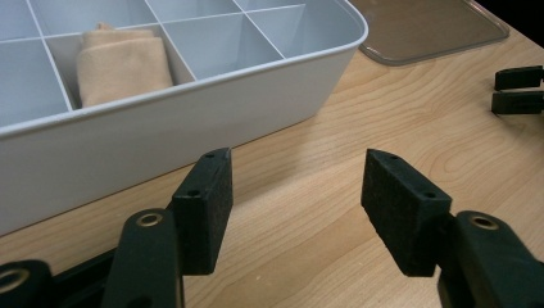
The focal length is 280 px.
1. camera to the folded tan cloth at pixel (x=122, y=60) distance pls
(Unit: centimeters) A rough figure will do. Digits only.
15
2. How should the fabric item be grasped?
Pinch its top gently and lift upward.
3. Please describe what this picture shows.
The picture shows the open black jaws of a gripper above a light wooden surface, with a divided grey container holding a folded tan cloth, a brownish flat tray-like object behind it, and another black gripper-like part at the right edge.
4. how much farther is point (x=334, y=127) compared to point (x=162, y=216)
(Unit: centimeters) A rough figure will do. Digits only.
17
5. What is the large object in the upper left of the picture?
It is a light grey plastic container divided into compartments.
